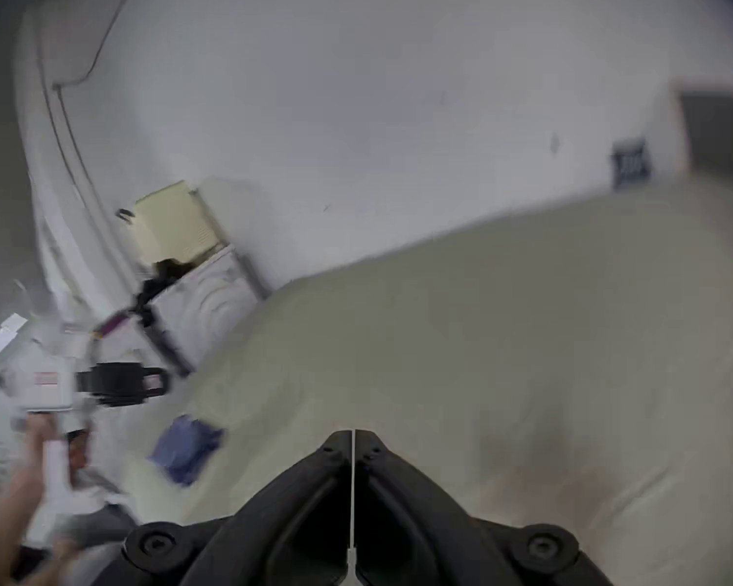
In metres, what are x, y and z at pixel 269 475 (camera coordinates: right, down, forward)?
(-0.158, 0.299, 0.375)

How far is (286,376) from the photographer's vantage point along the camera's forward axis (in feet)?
2.096

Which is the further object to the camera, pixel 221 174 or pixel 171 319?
pixel 221 174

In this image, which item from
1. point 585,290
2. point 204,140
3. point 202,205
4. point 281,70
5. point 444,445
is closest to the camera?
point 444,445

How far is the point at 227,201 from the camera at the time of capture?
1.381 metres

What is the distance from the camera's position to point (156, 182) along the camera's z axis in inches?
58.22

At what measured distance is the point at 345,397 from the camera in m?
0.491

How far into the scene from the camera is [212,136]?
119.7 centimetres

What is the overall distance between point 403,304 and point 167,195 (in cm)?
142.0

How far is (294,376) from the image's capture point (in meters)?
0.624

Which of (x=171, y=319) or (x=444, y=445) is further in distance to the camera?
(x=171, y=319)

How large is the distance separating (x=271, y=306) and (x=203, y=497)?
96.3 centimetres

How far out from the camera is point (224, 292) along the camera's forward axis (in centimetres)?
136.1

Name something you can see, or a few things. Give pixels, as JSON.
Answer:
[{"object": "blue shirt", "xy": [187, 445]}]

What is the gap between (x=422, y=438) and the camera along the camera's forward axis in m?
0.350

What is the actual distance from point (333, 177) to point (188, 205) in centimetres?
90.5

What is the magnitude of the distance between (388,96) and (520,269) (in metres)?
0.799

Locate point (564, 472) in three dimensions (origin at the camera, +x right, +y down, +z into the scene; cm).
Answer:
(22.7, 19.6, 21.7)
